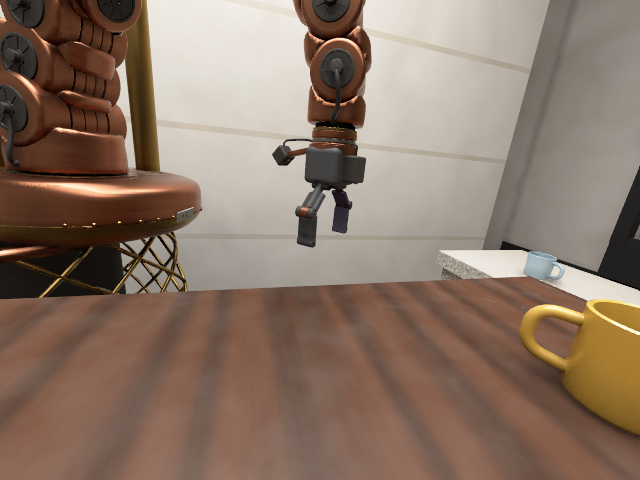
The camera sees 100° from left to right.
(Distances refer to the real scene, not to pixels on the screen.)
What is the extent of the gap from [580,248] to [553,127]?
1059mm

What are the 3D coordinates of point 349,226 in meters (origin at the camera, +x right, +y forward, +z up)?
(0.167, 1.515, 0.076)

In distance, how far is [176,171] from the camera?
1.21 m

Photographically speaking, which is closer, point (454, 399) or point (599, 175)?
point (454, 399)

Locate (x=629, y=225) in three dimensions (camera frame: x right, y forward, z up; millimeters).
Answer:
(2081, 1797, 97)

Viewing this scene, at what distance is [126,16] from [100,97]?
0.432 ft

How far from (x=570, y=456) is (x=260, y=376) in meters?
0.21

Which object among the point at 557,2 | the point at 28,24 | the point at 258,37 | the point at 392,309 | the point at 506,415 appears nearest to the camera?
the point at 506,415

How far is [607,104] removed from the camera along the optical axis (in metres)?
1.97

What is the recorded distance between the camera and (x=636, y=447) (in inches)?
7.17

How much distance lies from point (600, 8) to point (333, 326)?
3.28 metres

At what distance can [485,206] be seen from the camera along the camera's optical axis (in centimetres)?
173.0

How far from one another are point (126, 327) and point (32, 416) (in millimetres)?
93

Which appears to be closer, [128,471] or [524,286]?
[128,471]

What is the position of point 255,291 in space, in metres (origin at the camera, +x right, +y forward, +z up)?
(-0.083, 0.345, -0.066)

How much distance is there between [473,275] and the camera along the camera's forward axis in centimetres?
93.7

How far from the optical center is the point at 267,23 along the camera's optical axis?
113.4 centimetres

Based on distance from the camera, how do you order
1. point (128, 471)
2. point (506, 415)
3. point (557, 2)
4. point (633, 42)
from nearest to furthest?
point (128, 471) → point (506, 415) → point (633, 42) → point (557, 2)

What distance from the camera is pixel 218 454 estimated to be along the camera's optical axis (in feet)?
0.51

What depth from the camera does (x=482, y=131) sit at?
5.124 ft

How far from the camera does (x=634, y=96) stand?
1.83 m

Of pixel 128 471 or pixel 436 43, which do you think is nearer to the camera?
pixel 128 471

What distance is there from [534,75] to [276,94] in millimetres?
2399
